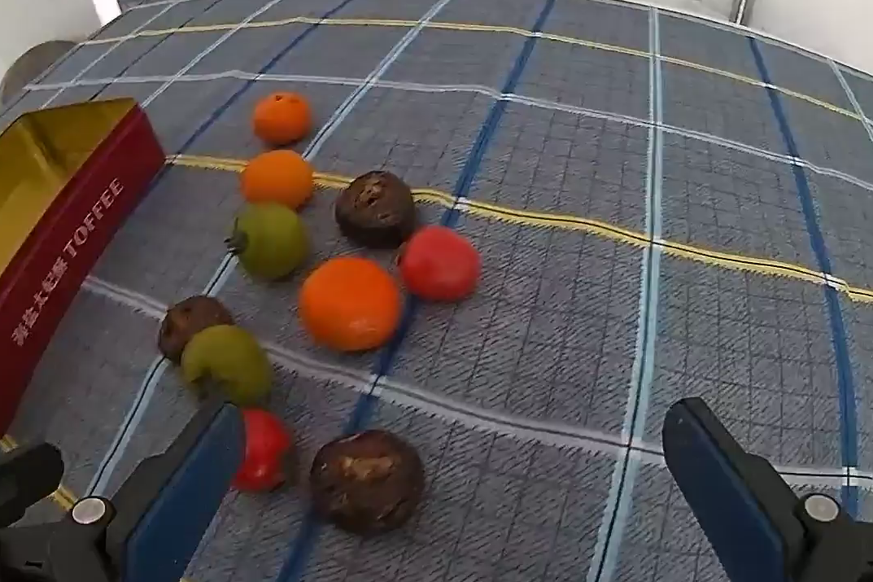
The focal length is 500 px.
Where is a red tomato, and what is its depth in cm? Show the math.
Pixel: (438, 260)
Endpoints: (398, 263), (480, 263)
Apparent size = 480 - 398 = 82 px
Real size ≈ 3.4 cm
Depth = focal length * real size / apparent size = 500 * 3.4 / 82 = 20.7 cm
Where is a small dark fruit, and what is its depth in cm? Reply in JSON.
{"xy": [198, 312], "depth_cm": 19.7}
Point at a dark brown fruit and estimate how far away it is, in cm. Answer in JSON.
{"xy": [365, 481], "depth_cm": 14.9}
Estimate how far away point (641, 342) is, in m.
0.201
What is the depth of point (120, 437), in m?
0.178
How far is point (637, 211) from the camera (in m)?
0.251
